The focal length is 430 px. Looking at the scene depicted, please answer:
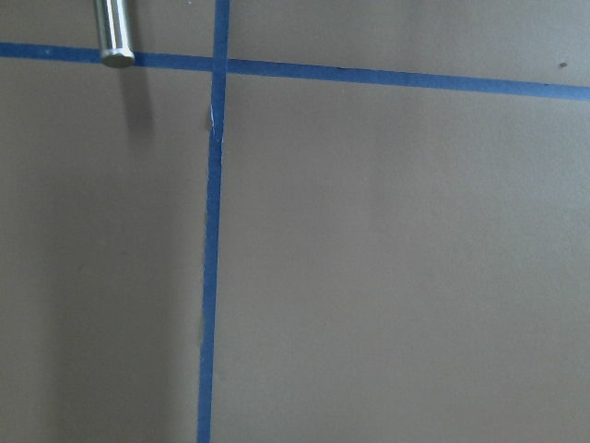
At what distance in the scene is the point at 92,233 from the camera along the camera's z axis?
30.3 centimetres

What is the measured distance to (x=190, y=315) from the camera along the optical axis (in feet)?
1.024

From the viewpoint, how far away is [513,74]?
32.1 centimetres

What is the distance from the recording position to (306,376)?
322mm

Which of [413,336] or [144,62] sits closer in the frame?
[144,62]

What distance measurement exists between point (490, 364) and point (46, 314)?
33.5cm

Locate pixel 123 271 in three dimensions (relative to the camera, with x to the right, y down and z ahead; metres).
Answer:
(-0.124, 0.037, 0.306)

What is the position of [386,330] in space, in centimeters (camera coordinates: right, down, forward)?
(6.9, 8.4, 32.5)

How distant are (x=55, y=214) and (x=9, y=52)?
0.377 ft

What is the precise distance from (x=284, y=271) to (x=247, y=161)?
8.6 centimetres

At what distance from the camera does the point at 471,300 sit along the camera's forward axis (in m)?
0.330

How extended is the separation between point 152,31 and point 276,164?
12.6cm

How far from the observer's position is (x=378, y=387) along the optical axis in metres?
0.328

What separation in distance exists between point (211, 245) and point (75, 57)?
6.30 inches

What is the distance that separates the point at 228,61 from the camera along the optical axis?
0.303 meters

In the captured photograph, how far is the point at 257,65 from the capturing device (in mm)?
305

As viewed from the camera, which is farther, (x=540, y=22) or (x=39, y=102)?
(x=540, y=22)

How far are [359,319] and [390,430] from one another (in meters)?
0.091

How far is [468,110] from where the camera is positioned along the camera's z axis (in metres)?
0.320

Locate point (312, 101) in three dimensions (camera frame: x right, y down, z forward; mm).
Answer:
(12, -86, 310)

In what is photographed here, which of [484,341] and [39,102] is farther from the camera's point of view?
[484,341]
